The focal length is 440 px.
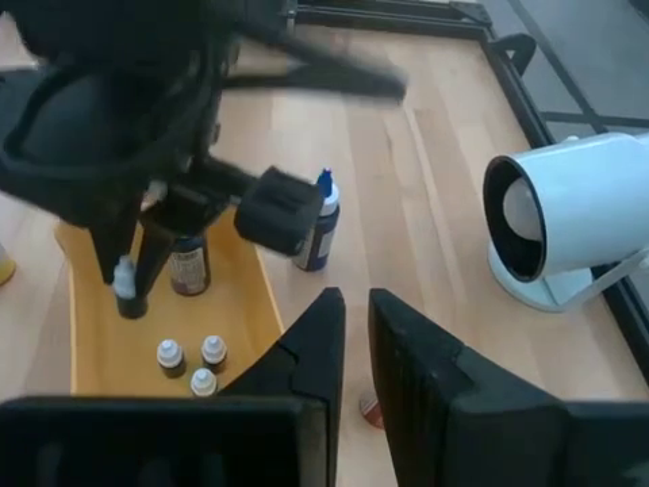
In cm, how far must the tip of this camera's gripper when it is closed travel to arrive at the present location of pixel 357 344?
28.4

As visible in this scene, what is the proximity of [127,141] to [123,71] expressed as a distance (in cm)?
3.1

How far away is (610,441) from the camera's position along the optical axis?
0.036 metres

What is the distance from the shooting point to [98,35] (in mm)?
151

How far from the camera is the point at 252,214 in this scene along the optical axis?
194 mm

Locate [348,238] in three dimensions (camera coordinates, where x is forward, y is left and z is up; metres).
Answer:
(0.449, -0.023, 0.005)

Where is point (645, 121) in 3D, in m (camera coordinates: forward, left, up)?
(2.292, -1.634, 0.624)

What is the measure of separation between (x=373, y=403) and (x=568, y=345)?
206 mm

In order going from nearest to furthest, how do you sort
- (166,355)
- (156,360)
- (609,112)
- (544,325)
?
(166,355) < (156,360) < (544,325) < (609,112)

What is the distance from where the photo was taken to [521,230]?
37.6cm

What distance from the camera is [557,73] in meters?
2.455

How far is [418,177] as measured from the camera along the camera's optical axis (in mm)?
516

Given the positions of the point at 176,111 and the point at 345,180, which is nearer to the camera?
the point at 176,111

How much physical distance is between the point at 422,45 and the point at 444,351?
28.07 inches

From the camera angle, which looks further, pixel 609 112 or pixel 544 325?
pixel 609 112

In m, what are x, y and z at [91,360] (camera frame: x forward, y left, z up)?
(0.315, 0.171, -0.086)

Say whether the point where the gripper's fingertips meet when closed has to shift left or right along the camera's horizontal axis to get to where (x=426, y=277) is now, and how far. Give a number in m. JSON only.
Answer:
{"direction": "right", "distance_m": 0.093}

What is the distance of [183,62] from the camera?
0.165 meters

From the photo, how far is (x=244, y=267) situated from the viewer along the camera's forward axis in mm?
374

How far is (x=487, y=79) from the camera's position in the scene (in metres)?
0.663

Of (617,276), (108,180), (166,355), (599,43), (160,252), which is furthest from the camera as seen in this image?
(599,43)

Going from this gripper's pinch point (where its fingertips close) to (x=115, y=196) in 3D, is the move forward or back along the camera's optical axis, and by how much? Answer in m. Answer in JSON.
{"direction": "forward", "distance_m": 0.047}

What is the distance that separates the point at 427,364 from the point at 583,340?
0.423m

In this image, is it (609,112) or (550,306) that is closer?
(550,306)

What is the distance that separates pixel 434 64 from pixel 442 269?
0.372m

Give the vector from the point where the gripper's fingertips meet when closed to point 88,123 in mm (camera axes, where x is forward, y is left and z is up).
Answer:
(40, 89, 60)

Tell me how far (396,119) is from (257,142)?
18.7 cm
